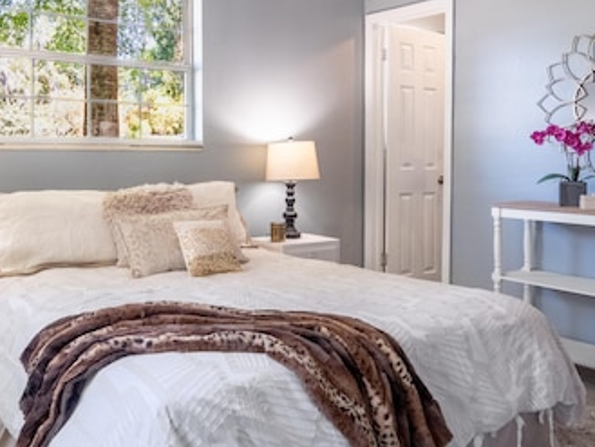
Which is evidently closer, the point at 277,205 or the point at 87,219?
the point at 87,219

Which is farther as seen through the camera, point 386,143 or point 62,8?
point 386,143

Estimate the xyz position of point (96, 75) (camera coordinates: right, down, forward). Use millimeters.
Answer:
(-1201, -886, 3565)

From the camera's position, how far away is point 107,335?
183cm

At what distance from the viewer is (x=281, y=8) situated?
426 cm

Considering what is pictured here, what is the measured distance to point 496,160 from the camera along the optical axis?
162 inches

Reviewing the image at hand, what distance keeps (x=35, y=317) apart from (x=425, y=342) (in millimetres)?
1321

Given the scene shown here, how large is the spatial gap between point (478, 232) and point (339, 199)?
1.02 m

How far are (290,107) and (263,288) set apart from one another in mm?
2153

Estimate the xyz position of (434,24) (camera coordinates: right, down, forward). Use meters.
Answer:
(1.14, -1.68, 5.20)

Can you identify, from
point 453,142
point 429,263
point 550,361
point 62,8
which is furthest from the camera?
point 429,263

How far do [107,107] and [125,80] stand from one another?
0.69ft

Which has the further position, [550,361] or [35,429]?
[550,361]

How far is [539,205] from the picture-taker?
3.64 m

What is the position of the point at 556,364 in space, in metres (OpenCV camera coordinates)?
(0.88, 0.47, 2.29)

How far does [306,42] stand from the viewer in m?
4.42

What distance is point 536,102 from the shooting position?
387cm

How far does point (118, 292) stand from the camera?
2.40m

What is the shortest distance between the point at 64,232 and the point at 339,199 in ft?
7.73

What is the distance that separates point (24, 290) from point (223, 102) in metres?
1.98

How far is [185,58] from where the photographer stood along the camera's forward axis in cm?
392

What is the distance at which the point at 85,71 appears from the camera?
11.5 ft

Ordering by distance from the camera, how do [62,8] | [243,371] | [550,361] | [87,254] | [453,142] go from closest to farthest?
[243,371]
[550,361]
[87,254]
[62,8]
[453,142]
